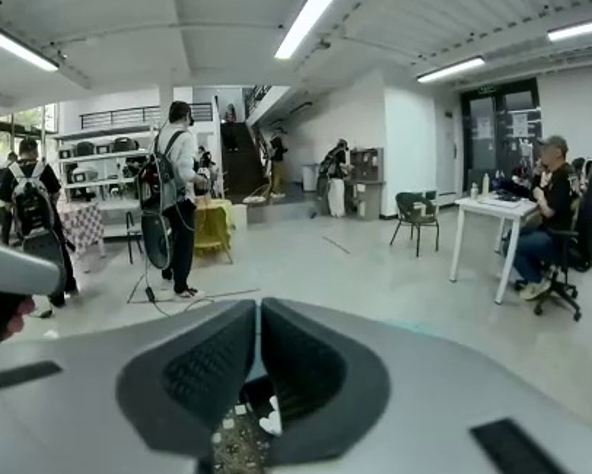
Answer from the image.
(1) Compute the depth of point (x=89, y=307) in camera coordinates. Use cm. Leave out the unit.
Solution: 151.6
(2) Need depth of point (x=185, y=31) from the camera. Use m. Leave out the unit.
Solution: 1.752
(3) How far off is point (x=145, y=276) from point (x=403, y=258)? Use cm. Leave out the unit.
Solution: 295.3
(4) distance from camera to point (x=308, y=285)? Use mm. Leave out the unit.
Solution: 2179
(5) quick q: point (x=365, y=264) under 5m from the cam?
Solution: Yes.
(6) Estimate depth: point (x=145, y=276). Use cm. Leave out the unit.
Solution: 214.9
